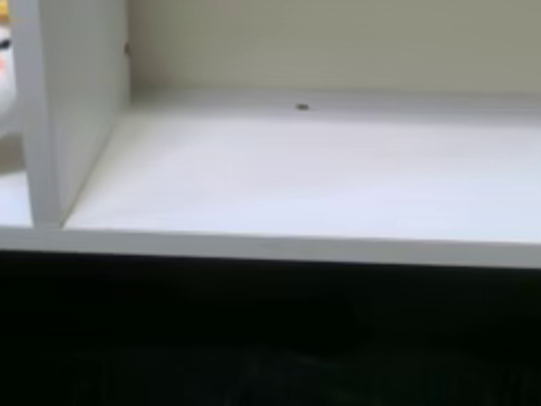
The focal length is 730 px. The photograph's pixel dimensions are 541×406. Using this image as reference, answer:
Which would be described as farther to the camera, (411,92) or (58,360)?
(411,92)

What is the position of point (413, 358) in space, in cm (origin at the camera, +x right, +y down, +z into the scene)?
(7.3, 8.0, 37.4)

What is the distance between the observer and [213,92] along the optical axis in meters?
0.473

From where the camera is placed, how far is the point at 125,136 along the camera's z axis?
0.403 meters

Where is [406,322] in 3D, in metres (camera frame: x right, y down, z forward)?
(0.074, 0.065, 0.398)

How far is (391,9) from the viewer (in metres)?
0.456

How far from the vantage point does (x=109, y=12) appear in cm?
39.5

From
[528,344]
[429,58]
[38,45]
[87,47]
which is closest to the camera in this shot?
[38,45]

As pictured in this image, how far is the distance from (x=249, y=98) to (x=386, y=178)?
0.132 m

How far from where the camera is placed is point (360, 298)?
1.364 ft

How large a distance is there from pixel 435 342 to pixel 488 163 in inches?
3.89

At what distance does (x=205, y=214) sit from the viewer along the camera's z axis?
323 mm

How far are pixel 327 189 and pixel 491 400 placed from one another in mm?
127

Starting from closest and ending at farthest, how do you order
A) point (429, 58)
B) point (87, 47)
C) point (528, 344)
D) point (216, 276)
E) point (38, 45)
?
point (38, 45), point (87, 47), point (528, 344), point (216, 276), point (429, 58)

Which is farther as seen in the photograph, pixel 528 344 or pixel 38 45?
pixel 528 344

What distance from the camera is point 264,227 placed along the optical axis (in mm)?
315

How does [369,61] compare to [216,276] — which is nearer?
[216,276]

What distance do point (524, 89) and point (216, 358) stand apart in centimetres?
26.9

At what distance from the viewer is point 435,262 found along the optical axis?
31.4 centimetres

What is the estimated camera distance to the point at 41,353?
1.216ft

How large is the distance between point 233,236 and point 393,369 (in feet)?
0.388

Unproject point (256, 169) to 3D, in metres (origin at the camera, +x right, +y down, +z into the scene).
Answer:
(-0.007, -0.017, 0.370)

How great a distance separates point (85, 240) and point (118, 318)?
10.1 centimetres
